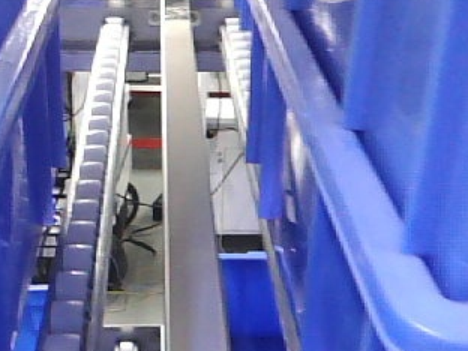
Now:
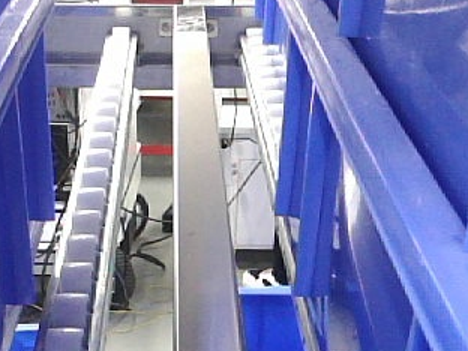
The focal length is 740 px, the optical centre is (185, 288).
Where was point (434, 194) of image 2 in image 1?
[333, 106]
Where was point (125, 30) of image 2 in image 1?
[118, 20]
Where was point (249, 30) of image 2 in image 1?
[228, 20]
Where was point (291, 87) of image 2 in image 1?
[256, 57]
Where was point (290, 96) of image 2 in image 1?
[255, 65]
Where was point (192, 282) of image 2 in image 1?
[178, 209]
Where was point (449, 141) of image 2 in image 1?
[346, 73]
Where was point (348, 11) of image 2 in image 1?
out of view
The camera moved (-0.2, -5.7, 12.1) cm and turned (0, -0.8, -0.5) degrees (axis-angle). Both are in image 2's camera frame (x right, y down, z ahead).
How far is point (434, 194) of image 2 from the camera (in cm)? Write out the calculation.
Same point in image 1: (333, 106)
Lens distortion: small
Without the rotation = (333, 106) rotated by (0, 0.8, 0.5) degrees = (345, 107)
Parallax in x = 345 - 434 = -89 px
Pixels from centre = 345 - 185 = 160 px
Depth = (focal length * move right - pixels from centre * move ahead) / parallax = (740 * (-0.2) - 160 * 12.1) / (-89) = (-148 - 1936) / (-89) = -2084 / (-89) = 23.4 cm
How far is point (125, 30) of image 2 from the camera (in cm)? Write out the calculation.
Same point in image 1: (118, 20)
Lens distortion: small
Without the rotation = (118, 20) rotated by (0, 0.8, 0.5) degrees = (131, 20)
Parallax in y = 20 - 30 = -10 px
Pixels from centre = 20 - 288 = -268 px
Depth = (focal length * move down - pixels from centre * move ahead) / parallax = (740 * (-5.7) - (-268) * 12.1) / (-10) = (-4218 - (-3242.8)) / (-10) = -975.2 / (-10) = 97.5 cm
